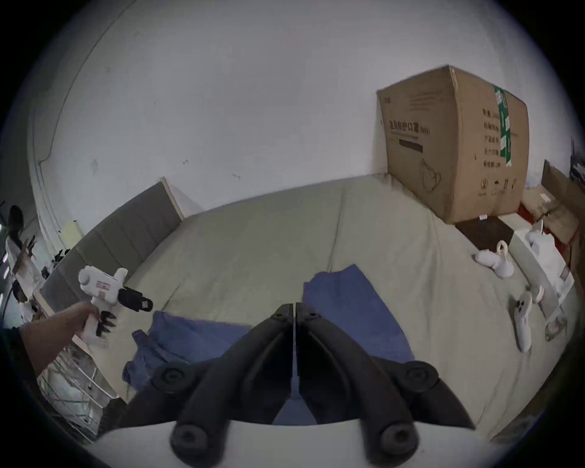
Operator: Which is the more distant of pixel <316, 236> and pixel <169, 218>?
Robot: pixel <169, 218>
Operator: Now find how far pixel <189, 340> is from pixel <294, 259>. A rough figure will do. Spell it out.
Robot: thirty-five centimetres
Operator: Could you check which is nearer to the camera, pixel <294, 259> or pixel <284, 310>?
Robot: pixel <284, 310>
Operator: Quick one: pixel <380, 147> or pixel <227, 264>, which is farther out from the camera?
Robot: pixel <380, 147>
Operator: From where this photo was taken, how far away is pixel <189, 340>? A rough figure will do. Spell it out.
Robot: thirty-two centimetres
